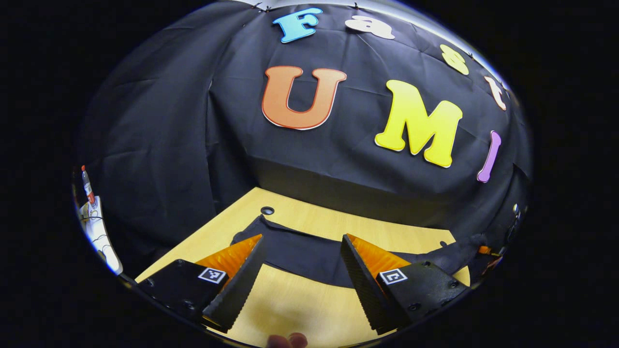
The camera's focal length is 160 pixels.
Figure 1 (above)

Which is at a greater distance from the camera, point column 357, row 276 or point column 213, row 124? Point column 213, row 124.
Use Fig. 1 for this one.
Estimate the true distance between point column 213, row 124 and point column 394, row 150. 771 mm.
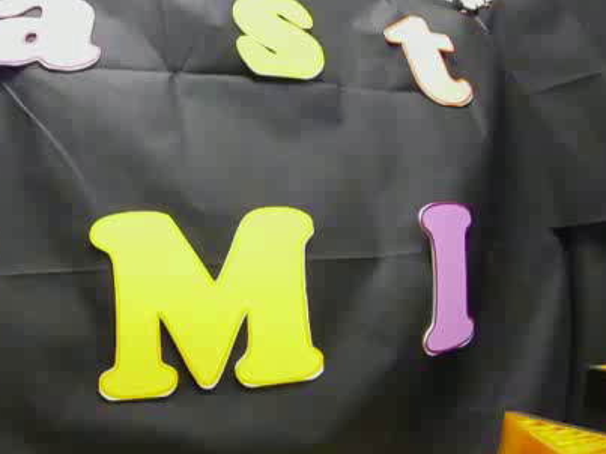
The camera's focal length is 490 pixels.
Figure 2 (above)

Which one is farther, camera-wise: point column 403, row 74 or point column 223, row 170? Point column 403, row 74.
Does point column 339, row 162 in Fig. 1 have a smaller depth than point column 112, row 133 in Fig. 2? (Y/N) Y.
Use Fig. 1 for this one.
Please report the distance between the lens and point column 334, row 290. 279 mm.
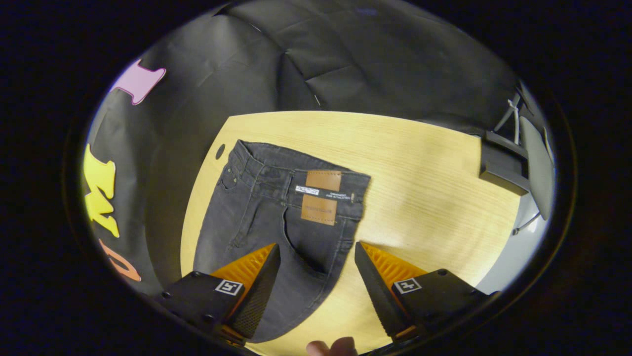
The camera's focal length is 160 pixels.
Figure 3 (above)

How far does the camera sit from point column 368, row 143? 178 mm.
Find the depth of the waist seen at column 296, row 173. 200 mm.
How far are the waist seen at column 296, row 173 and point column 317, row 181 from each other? 36 mm.
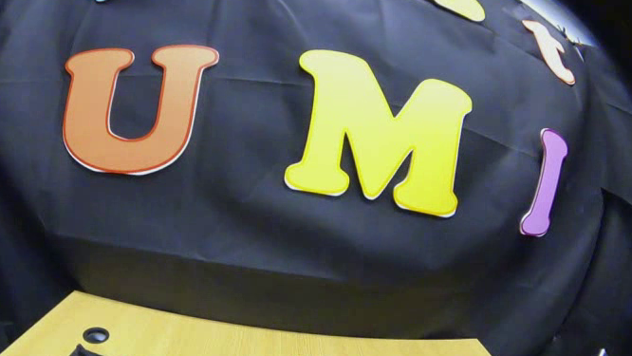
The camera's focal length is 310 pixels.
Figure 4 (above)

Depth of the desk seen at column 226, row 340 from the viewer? 508 mm.
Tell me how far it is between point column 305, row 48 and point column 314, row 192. 296 mm.
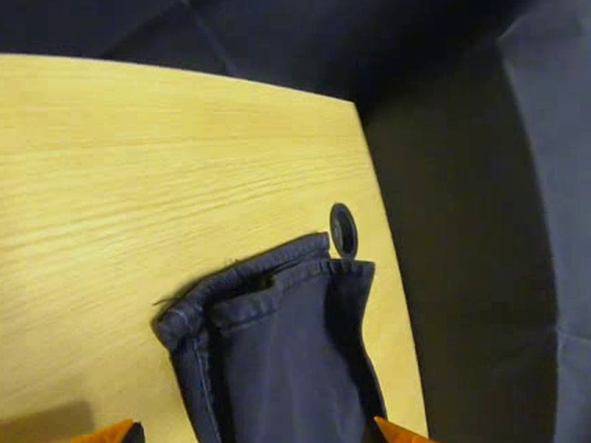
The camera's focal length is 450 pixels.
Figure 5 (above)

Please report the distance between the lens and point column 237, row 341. 212 mm.
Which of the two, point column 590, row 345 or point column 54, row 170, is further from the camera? Point column 590, row 345.
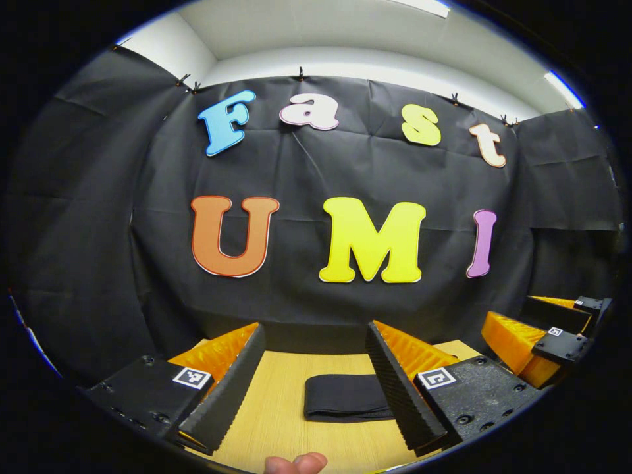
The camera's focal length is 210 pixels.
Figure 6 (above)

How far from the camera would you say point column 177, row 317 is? 616 mm.
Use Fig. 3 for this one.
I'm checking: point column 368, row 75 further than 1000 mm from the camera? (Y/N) N.
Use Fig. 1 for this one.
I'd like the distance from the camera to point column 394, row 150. 479 mm.
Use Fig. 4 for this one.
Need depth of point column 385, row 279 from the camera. 577 mm.
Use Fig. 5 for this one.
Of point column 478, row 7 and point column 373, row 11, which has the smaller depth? Point column 478, row 7.
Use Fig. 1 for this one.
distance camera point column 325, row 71 444 mm.
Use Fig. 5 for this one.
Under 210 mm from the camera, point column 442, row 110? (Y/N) N.
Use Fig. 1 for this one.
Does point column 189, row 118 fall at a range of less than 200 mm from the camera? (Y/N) N.
